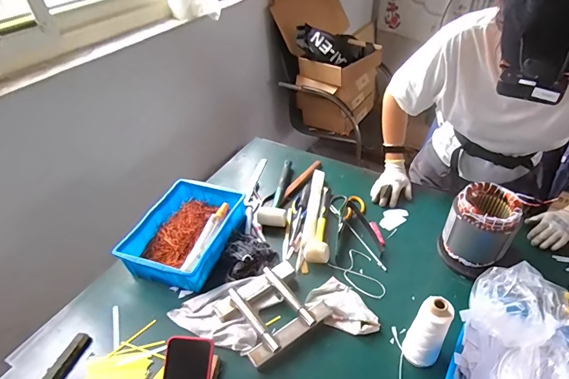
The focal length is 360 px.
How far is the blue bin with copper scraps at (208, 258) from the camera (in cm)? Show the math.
Opposite edges: (209, 184), (149, 280)
True span ≈ 28.6 cm
Apparent span = √((209 - 149)² + (280 - 184)²) = 113 px
Distance from the camera = focal length · true span / apparent span = 360 · 28.6 / 113 = 91.1 cm
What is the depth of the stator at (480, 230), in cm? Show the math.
Opposite edges: (502, 186), (458, 273)
True span ≈ 23.9 cm
Apparent span = √((502 - 458)² + (273 - 186)²) = 97 px
Distance from the camera = focal length · true span / apparent span = 360 · 23.9 / 97 = 88.7 cm
